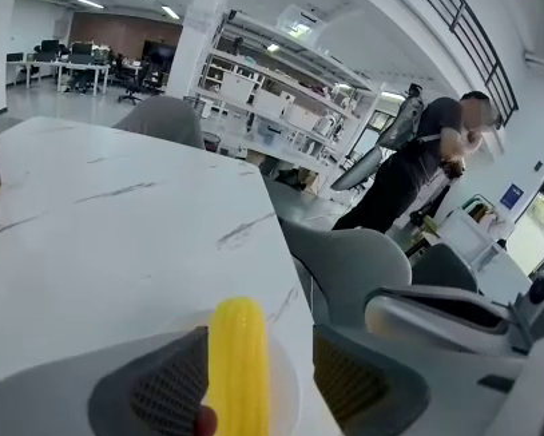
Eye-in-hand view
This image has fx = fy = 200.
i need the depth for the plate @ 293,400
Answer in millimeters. approximately 158 millimeters
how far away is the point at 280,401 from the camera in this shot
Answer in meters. approximately 0.152 meters
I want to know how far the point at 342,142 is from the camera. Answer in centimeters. approximately 250.3 centimeters
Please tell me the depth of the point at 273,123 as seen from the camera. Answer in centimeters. approximately 224.7 centimeters
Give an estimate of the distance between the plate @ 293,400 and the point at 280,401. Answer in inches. approximately 0.6 inches
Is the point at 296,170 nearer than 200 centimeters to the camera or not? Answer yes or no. no
